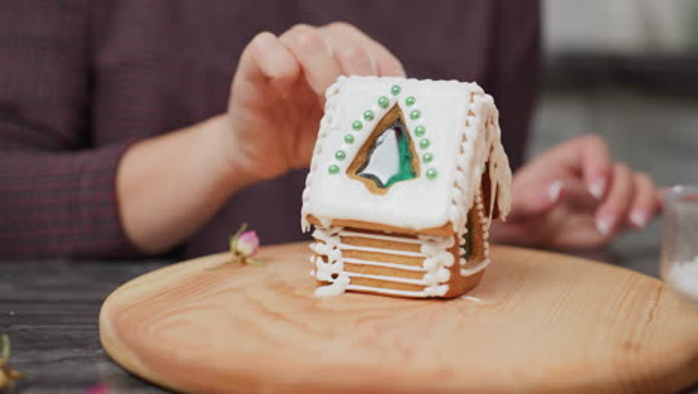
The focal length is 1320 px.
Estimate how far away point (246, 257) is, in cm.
97.9
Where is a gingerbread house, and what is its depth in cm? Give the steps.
Location: (404, 187)
Edge pixels: (376, 293), (433, 81)
Size in pixels = √((433 - 376)² + (293 - 81)²) = 220 px
Real size ≈ 14.5 cm
Depth = focal length × real size / size in pixels = 1320 × 14.5 / 220 = 87.0 cm
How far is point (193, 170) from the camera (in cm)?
112.6
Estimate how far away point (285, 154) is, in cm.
107.1
